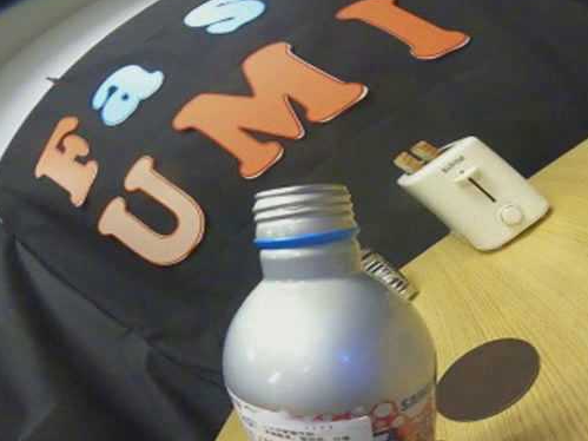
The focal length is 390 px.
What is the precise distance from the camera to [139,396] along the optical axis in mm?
984

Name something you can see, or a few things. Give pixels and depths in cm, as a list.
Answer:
- silver aluminium bottle (332, 382): 8.2 cm
- round dark brown coaster (487, 379): 22.9 cm
- white toaster (476, 191): 42.6 cm

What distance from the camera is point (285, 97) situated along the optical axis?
0.83m

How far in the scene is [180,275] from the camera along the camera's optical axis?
3.461 feet

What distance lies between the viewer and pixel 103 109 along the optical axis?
3.149 feet

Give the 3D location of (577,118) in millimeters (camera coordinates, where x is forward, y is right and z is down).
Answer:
(649, 584, -306)

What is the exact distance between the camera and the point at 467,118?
2.407 ft

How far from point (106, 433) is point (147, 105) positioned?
105.1cm

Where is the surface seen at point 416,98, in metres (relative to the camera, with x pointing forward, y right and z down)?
(0.754, 0.241, -0.309)

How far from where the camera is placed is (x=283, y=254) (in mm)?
100

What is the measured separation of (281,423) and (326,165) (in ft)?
2.61

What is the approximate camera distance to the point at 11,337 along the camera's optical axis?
0.94 meters

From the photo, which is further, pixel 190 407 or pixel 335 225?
pixel 190 407

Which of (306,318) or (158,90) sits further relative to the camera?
(158,90)

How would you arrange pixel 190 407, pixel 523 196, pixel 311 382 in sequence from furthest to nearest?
pixel 190 407 → pixel 523 196 → pixel 311 382

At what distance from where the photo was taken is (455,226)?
45.7cm

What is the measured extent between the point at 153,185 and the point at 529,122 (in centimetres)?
91.1

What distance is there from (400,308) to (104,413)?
1.19 metres
